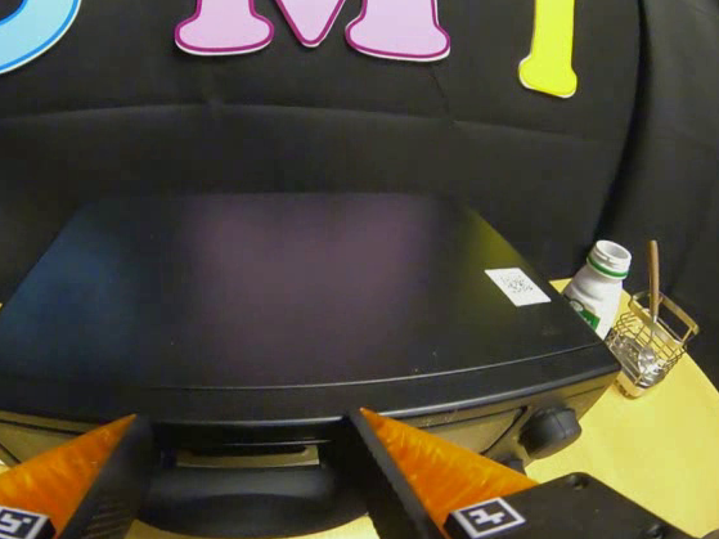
(1) Is the separation between the white bottle located at 596,287 and the camera under 25 cm?
Solution: no
(2) How far is the round knob located at 553,430 from me, looking through this camera (centimeters)? Round it.
Solution: Depth: 19 cm.
(3) ok so the surface at 592,398 and the small sticker located at 517,286, which one is further away from the camera in this shot
Solution: I think the small sticker located at 517,286.
(4) Compute the depth of the toaster oven located at 269,309 in camera coordinates. Give it in centimeters. Round it.
Solution: Maybe 19 cm.
(5) how far away is the surface at 322,382 from the camera in this shot
Give it in centimeters. Round it.
Solution: I'd say 16 cm.
